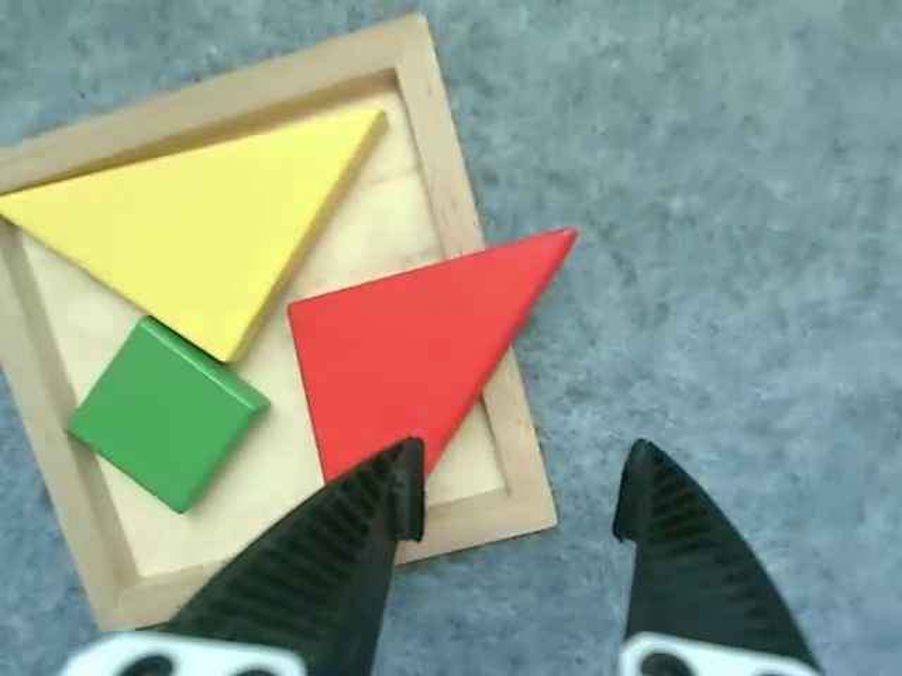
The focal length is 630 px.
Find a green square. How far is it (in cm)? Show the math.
Location: (167, 411)
Edge pixels: (106, 369), (226, 458)
Size in the image = sqrt((226 - 106)^2 + (458 - 369)^2) = 149 px
Physical size ≈ 3.5 cm
Distance from the camera = focal length * physical size / size in the image = 630 * 3.5 / 149 = 14.8 cm
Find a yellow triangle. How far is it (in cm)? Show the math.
Location: (199, 233)
Edge pixels: (189, 151), (239, 354)
Size in the image = sqrt((239 - 189)^2 + (354 - 151)^2) = 209 px
Physical size ≈ 4.7 cm
Distance from the camera = focal length * physical size / size in the image = 630 * 4.7 / 209 = 14.2 cm
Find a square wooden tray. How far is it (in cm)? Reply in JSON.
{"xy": [143, 555], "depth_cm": 16.6}
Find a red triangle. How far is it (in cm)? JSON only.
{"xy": [399, 351], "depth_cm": 14.4}
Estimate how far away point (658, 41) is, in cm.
14.4
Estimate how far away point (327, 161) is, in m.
0.14
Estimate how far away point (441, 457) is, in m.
0.16
